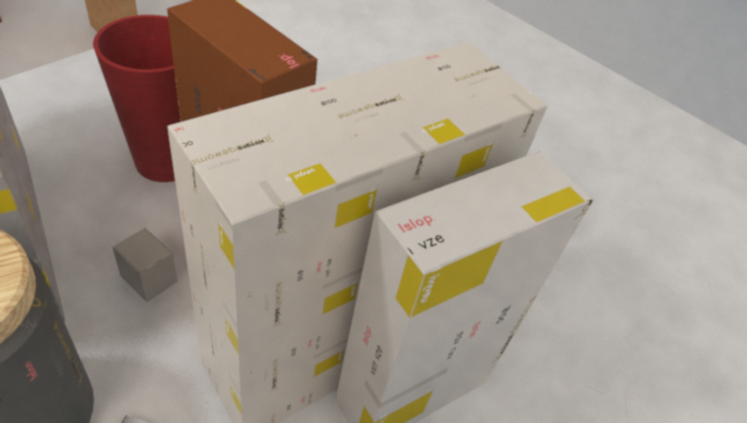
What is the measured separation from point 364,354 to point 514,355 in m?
0.153

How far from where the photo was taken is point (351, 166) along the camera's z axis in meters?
0.239

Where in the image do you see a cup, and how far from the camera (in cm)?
(142, 89), 40.5 cm

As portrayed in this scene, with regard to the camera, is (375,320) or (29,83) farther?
(29,83)

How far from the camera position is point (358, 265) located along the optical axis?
28.7 centimetres

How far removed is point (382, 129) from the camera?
257 millimetres

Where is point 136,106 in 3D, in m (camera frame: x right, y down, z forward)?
(-0.164, -0.073, 0.418)

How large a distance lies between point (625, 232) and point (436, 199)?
0.323 meters

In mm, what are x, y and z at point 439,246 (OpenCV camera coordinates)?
(26, 14, 240)

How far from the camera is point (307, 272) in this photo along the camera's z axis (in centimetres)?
26.4

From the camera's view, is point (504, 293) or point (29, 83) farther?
point (29, 83)

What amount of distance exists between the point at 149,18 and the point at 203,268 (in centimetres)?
24.5

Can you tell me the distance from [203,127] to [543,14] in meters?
2.180

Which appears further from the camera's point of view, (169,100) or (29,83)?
(29,83)

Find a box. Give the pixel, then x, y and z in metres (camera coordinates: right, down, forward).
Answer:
[452, 286], at (0.033, 0.032, 0.254)

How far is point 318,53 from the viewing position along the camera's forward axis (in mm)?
635

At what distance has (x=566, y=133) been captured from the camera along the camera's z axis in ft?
1.972

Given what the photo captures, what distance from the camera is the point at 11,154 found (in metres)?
0.364

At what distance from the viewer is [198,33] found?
1.078 ft
